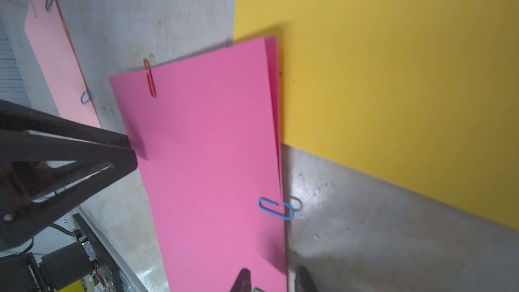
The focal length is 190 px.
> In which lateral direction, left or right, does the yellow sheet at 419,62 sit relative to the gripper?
Right.
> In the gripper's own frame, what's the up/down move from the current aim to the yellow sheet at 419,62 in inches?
Up: 3.4 inches.
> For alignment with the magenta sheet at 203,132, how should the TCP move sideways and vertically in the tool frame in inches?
Left: 1.6 inches and up: 2.1 inches.
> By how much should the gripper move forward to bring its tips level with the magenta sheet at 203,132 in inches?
Around 1.6 inches.
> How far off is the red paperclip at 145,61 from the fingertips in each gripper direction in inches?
Left: 3.2 inches, up: 3.4 inches and forward: 2.8 inches.
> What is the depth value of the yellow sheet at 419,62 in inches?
Around 2.0 inches.
